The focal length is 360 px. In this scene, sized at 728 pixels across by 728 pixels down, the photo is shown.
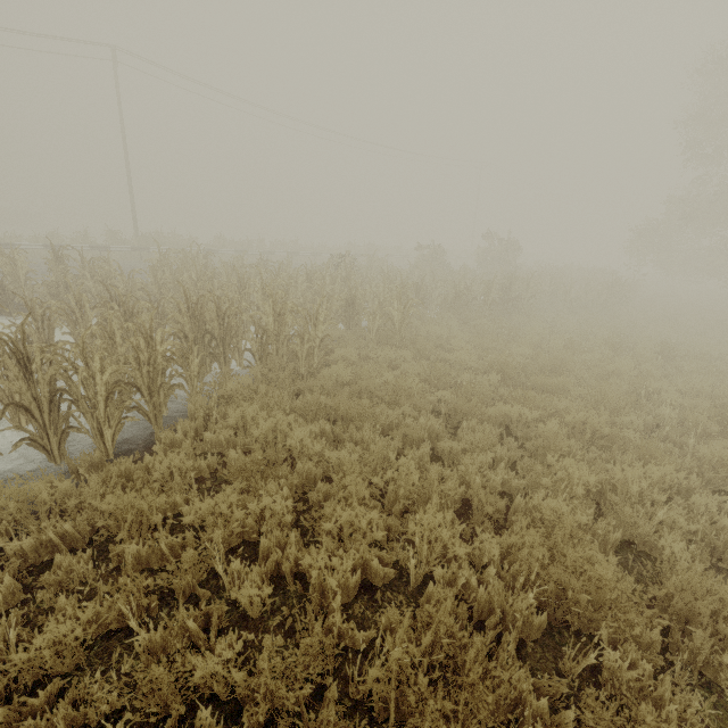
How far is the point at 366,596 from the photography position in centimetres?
336

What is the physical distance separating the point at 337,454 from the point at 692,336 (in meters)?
15.8

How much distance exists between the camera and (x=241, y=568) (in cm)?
329

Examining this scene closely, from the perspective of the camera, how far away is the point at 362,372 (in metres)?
7.24

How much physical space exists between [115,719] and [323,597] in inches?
60.4

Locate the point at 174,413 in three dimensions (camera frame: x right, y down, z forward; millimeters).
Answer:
(-3250, 849, 6246)

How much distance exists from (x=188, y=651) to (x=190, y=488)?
80.9 inches

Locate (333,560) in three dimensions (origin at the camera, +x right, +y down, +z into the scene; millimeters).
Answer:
(-265, 1725, 3199)

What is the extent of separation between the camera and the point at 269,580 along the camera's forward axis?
340cm

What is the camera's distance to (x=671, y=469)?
4.62m

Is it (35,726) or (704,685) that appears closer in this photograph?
(35,726)

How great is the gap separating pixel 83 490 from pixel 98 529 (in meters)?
0.46

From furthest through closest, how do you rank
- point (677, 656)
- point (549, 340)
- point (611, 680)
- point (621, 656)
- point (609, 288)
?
1. point (609, 288)
2. point (549, 340)
3. point (677, 656)
4. point (621, 656)
5. point (611, 680)

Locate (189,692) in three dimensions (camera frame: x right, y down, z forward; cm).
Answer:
(-116, 219, 243)

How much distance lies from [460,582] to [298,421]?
3068 mm

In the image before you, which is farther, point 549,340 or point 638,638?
point 549,340

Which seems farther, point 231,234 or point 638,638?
point 231,234

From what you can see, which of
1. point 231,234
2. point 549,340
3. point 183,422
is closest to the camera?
point 183,422

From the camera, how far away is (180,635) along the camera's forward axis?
9.17ft

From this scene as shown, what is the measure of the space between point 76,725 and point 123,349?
4.98 meters

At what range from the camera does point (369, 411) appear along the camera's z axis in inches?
223

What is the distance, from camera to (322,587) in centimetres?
314
